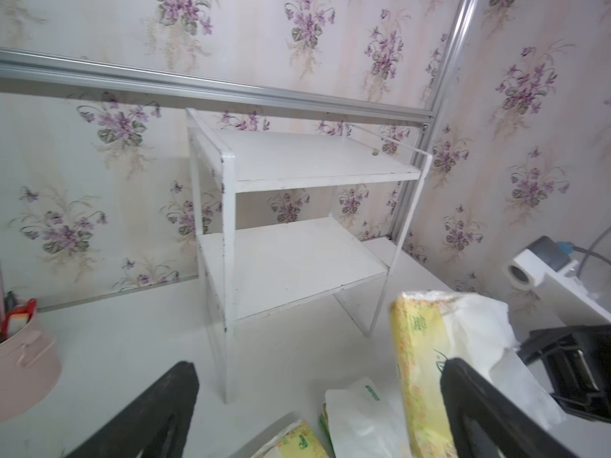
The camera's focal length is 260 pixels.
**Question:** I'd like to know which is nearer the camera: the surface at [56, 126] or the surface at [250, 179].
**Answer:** the surface at [250, 179]

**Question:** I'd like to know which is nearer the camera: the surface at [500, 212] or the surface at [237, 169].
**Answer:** the surface at [237, 169]

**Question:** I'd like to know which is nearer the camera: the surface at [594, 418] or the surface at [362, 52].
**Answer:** the surface at [594, 418]

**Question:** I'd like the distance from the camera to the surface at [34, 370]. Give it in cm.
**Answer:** 36.5 centimeters

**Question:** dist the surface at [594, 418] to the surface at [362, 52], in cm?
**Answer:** 67.2 centimeters

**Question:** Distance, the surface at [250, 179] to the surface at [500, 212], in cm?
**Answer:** 69.4 centimeters

